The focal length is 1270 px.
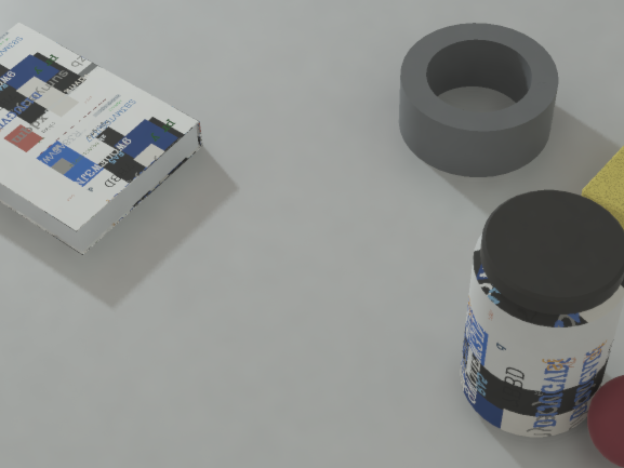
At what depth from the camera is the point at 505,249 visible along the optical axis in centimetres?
69.8

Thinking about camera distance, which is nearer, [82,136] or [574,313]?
[574,313]

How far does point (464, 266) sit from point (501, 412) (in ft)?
0.438

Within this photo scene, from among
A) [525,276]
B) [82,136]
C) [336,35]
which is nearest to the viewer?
[525,276]

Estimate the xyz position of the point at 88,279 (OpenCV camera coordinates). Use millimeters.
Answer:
(-155, 31, 872)

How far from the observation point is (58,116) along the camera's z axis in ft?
3.073

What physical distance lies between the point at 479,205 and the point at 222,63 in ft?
0.806

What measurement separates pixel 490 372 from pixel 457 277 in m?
0.129

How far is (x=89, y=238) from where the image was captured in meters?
0.886

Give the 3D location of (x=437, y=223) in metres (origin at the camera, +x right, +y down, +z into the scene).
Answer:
(0.088, -0.008, 0.896)

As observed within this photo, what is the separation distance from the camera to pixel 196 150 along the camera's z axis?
0.945 meters

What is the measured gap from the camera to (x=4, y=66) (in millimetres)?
973

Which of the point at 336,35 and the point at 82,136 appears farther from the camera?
the point at 336,35

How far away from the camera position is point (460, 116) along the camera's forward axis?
0.895 meters

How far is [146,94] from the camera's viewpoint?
3.112ft

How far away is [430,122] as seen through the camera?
897 mm

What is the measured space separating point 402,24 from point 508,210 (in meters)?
0.353
